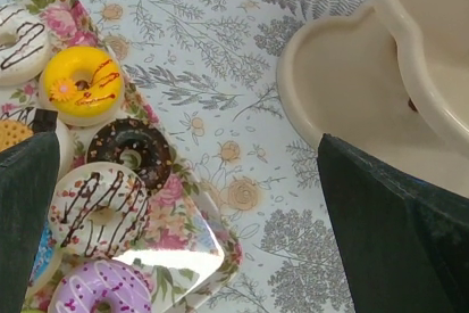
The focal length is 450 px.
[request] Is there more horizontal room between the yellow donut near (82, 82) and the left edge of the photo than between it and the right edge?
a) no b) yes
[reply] a
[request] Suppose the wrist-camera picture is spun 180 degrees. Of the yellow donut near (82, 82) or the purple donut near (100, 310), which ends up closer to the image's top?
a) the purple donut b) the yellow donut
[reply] a
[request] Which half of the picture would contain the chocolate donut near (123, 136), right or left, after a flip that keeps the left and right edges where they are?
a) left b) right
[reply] a
